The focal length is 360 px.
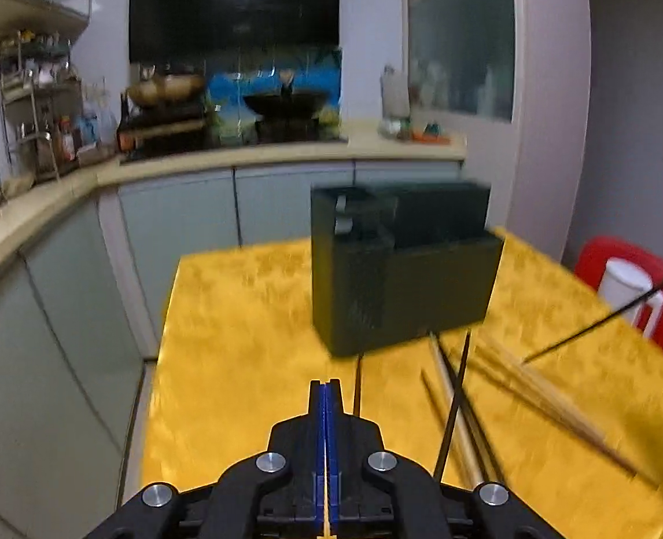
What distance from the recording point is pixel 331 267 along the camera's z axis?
0.321 metres

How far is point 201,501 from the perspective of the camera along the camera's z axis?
2.55 inches

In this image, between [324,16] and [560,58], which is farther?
[324,16]

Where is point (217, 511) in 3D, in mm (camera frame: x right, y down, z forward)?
(-22, 47, 56)

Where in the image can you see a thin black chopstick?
(603, 321)

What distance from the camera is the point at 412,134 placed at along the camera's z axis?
118.4 cm

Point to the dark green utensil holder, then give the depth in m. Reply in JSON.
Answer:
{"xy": [401, 280], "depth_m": 0.342}

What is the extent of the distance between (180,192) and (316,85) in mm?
837

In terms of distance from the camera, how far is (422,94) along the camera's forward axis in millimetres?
1379

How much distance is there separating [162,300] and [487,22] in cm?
142.3

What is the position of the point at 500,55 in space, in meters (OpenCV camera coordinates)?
(0.503, -0.651, 0.844)

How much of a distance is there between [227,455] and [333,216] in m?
0.217

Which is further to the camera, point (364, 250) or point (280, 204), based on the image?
point (280, 204)

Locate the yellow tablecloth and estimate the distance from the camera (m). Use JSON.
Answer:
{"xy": [239, 361], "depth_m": 0.360}

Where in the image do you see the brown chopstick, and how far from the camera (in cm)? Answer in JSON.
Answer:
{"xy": [357, 384], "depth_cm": 33.2}

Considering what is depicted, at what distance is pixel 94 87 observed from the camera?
1166 millimetres

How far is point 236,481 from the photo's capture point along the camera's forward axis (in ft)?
0.214

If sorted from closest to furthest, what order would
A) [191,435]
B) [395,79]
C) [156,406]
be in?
1. [191,435]
2. [156,406]
3. [395,79]

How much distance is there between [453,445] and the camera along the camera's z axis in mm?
264

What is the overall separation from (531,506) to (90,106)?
1815 millimetres

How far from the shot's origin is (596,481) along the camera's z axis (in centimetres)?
20.7
